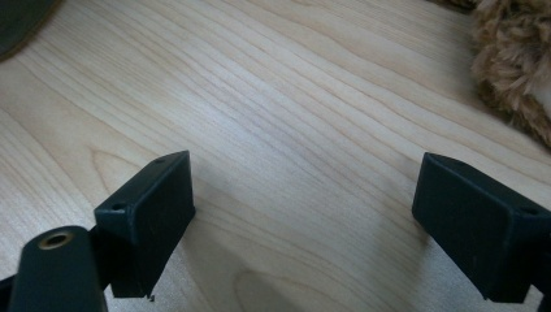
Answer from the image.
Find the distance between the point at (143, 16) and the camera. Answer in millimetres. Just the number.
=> 154
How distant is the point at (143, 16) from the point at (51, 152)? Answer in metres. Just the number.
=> 0.086
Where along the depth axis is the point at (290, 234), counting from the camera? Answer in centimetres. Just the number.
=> 10.2
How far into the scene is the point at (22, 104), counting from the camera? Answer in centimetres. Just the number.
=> 12.7
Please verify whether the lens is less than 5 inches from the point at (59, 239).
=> Yes.
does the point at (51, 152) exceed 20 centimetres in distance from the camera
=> No.
